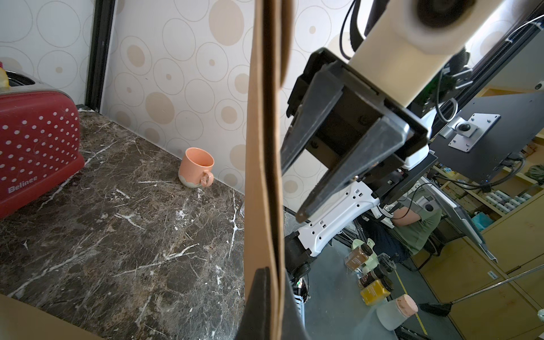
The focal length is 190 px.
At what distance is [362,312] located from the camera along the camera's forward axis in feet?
1.991

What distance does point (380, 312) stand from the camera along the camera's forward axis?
0.628m

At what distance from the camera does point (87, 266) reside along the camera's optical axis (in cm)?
33.7

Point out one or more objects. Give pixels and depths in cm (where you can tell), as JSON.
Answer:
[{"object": "red dotted toaster", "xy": [35, 141]}, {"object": "peach mug", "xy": [196, 169], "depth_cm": 56.0}]

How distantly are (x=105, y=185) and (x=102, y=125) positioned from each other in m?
0.251

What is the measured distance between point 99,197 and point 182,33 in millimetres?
488

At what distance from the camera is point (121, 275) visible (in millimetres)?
353

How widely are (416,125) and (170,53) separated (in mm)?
704

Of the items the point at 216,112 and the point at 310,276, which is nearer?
the point at 310,276

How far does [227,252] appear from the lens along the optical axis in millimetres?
508

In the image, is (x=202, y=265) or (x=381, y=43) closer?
(x=381, y=43)

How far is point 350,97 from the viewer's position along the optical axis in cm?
13.0

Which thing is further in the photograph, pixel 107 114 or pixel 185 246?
pixel 107 114

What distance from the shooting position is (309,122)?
0.120m

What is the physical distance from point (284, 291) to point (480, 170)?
718 millimetres

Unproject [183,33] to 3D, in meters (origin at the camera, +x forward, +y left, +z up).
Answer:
(0.577, 0.263, 0.390)

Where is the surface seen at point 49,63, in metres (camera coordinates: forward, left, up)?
(0.506, 0.589, 0.266)

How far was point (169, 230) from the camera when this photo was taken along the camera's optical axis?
1.533ft
